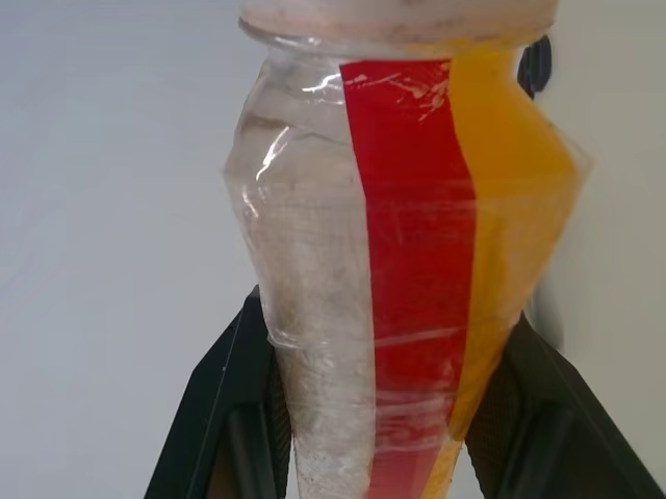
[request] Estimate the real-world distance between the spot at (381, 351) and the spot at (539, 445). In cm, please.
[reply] Approx. 2.8cm.
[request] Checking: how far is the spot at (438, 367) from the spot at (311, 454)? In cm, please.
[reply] Approx. 3.4cm.
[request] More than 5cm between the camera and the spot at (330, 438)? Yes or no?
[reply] Yes.
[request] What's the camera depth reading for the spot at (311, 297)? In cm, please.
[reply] Approx. 6.2cm.
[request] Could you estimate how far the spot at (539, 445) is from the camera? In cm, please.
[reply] Approx. 6.1cm.
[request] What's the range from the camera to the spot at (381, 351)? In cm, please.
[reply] Approx. 6.1cm.
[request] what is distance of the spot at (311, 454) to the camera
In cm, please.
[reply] Approx. 7.9cm.
